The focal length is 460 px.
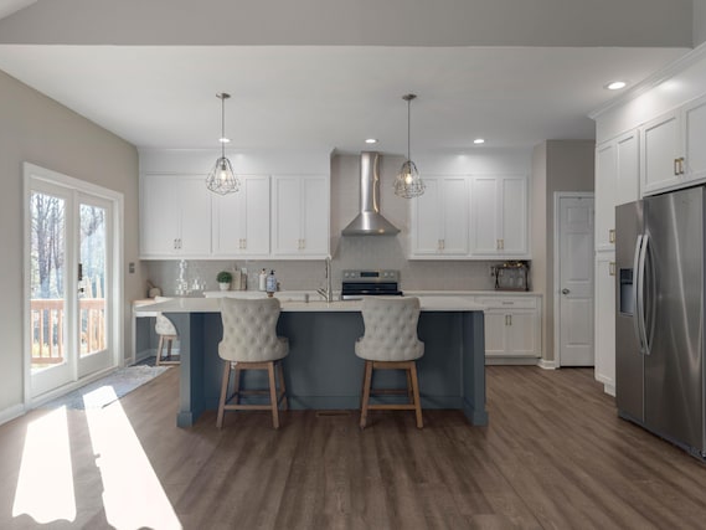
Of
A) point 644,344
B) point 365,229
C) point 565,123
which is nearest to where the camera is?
point 644,344

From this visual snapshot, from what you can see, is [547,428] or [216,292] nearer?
[547,428]

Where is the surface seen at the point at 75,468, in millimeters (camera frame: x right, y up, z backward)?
(-1648, -1206, -2721)

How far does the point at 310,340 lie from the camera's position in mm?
3824

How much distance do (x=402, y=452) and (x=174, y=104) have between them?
3.49 metres

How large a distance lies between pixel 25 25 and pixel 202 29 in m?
1.19

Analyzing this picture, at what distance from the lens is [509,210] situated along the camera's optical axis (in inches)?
233

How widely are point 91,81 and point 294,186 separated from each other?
8.70 ft

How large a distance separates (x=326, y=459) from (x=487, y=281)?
4031mm

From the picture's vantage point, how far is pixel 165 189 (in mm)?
5850

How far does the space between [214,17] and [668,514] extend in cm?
385

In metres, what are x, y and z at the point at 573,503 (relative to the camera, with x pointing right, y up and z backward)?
(1.12, -1.21, -2.37)

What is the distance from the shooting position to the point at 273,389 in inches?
134

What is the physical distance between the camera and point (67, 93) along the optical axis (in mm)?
3926

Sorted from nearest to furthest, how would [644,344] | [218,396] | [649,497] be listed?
[649,497] → [644,344] → [218,396]

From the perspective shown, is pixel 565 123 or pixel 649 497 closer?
pixel 649 497

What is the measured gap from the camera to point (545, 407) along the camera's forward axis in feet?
13.0

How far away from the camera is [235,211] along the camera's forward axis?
19.3 ft

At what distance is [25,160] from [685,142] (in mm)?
5010

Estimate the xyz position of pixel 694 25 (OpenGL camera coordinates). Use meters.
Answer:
(2.32, 1.63, -3.20)

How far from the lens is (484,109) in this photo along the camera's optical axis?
4409 mm

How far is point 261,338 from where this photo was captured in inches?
131
